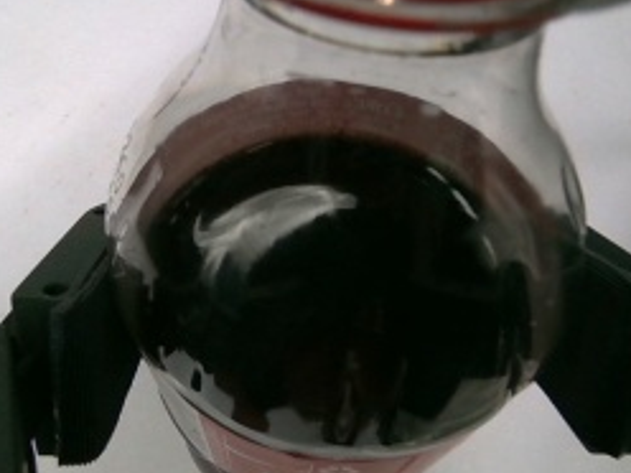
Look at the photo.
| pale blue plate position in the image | no pale blue plate visible |
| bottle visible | yes |
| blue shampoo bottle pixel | not in the image |
